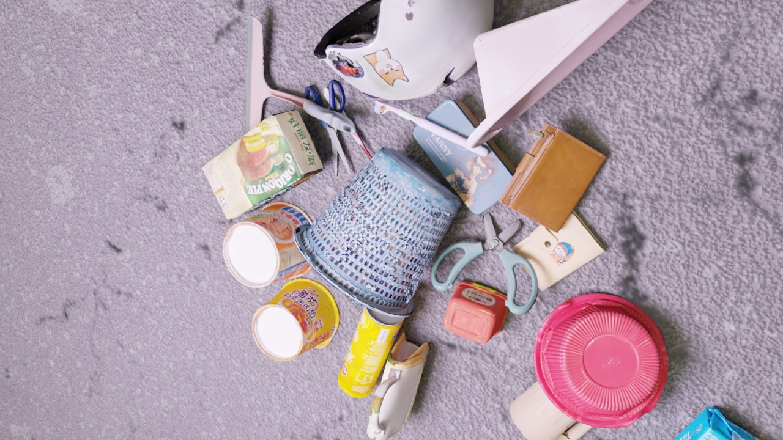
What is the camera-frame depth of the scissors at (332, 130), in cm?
96.4
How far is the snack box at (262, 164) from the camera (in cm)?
98.7
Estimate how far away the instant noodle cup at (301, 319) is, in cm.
103.7
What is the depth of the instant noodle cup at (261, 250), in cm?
102.1
